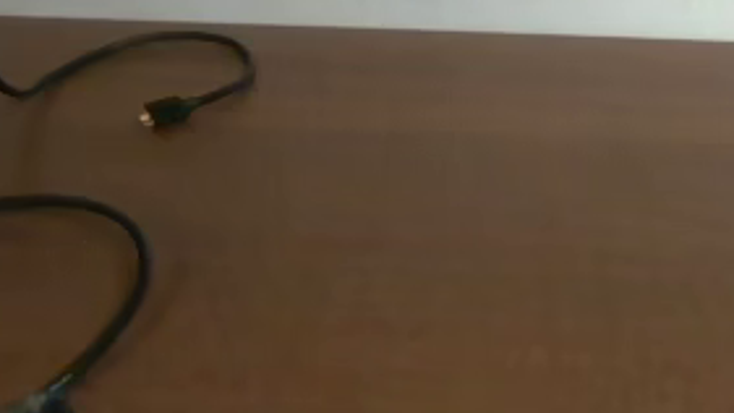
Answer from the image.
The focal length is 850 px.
(1) Say the depth of the surface at (492, 27). Use a full sentence.
Solution: The surface at (492, 27) has a depth from the camera of 61.5 centimetres.
(2) Estimate how far from the lens the surface at (468, 213) is. Use a full sentence.
Solution: From where the picture was taken, the surface at (468, 213) is about 42.6 centimetres away.
(3) distance from the surface at (6, 231) to the surface at (468, 213)? Use a full sentence.
Solution: distance from the surface at (6, 231) to the surface at (468, 213) is roughly 22.0 centimetres
(4) How much farther into the scene does the surface at (252, 61) lie than the surface at (6, 231)? Use a full sentence.
Solution: The extra depth of the surface at (252, 61) over the surface at (6, 231) is 14.7 centimetres.
(5) How much farther than the surface at (670, 307) is the surface at (131, 226) from the camera? Use a full sentence.
Solution: From the viewpoint, the surface at (131, 226) is farther than the surface at (670, 307) by approximately 6.6 centimetres.
